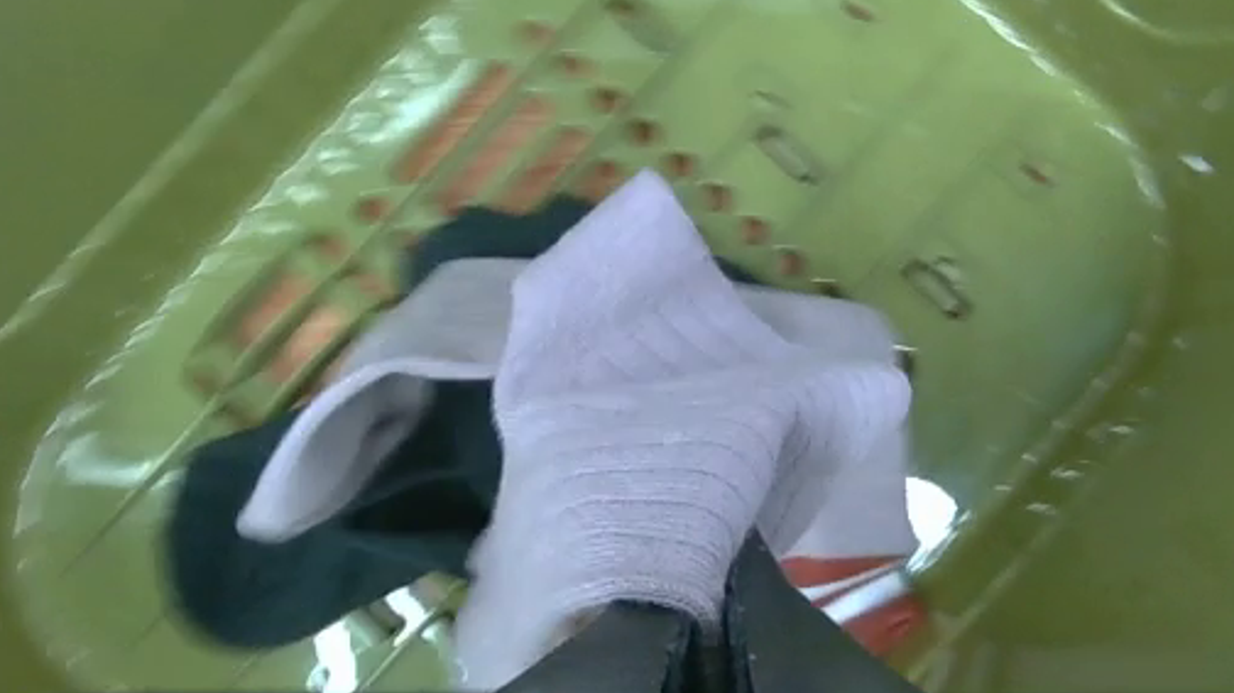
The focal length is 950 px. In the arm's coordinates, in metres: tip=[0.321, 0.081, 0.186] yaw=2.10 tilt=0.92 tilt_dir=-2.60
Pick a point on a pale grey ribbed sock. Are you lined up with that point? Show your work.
Pale grey ribbed sock: pixel (659, 437)
Where the gripper would land if it went straight down: (727, 500)
Error right in the image ≈ -0.007 m
Error up in the image ≈ 0.016 m
Image right, in the arm's axes = (cos(yaw), sin(yaw)) = (cos(2.10), sin(2.10)) = (-0.505, 0.863)
Image up, in the arm's axes = (-sin(yaw), cos(yaw)) = (-0.863, -0.505)
Move = error right · image right + error up · image up = -0.007 · (-0.505, 0.863) + 0.016 · (-0.863, -0.505) = (-0.010, -0.014) m
Target = tip + move = (0.321, 0.081) + (-0.010, -0.014) = (0.311, 0.067) m
Length of the move = √((-0.010)² + (-0.014)²) = 0.017 m
Lined up (within 0.02 m)? 0.017 < 0.02, so yes
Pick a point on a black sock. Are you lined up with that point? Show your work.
Black sock: pixel (255, 588)
Where the gripper would land if it went straight down: (727, 500)
Error right in the image ≈ -0.140 m
Error up in the image ≈ -0.025 m
Image right, in the arm's axes = (cos(yaw), sin(yaw)) = (cos(2.10), sin(2.10)) = (-0.505, 0.863)
Image up, in the arm's axes = (-sin(yaw), cos(yaw)) = (-0.863, -0.505)
Move = error right · image right + error up · image up = -0.140 · (-0.505, 0.863) + (-0.025) · (-0.863, -0.505) = (0.092, -0.108) m
Target = tip + move = (0.321, 0.081) + (0.092, -0.108) = (0.413, -0.027) m
Length of the move = √(0.092² + (-0.108)²) = 0.142 m
Lined up (within 0.02 m)? 0.142 ≥ 0.02, so no
